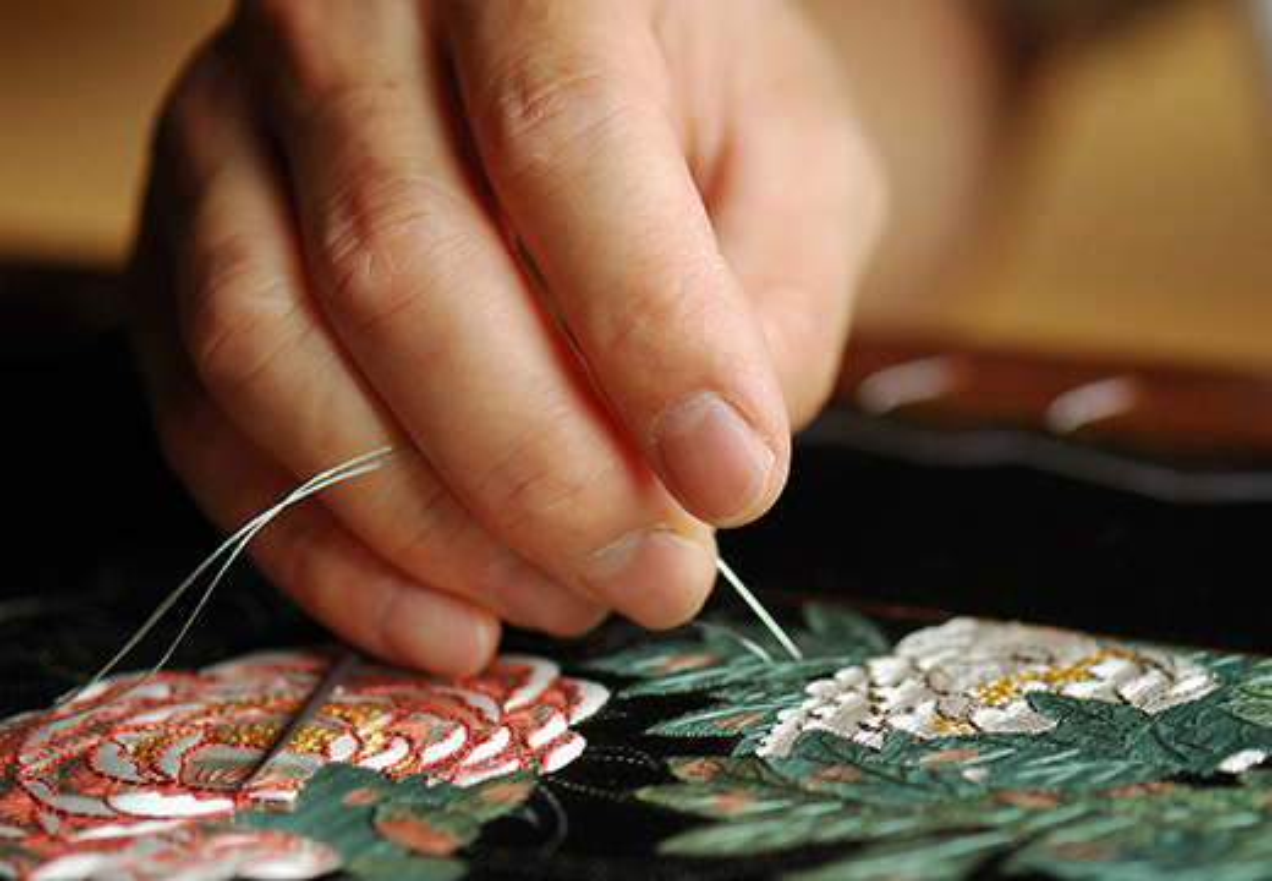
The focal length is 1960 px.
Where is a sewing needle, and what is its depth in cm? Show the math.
Position in the image: (306, 710)
Opposite edges: (245, 786), (355, 649)
Apparent span = sqrt((355 - 245)^2 + (786 - 649)^2) = 176 px
Actual span: about 1.8 cm
Distance from the camera = focal length * actual span / apparent span = 1960 * 1.8 / 176 = 20.0 cm
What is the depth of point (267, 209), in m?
0.210
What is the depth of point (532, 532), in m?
0.193
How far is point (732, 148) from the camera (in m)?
0.238
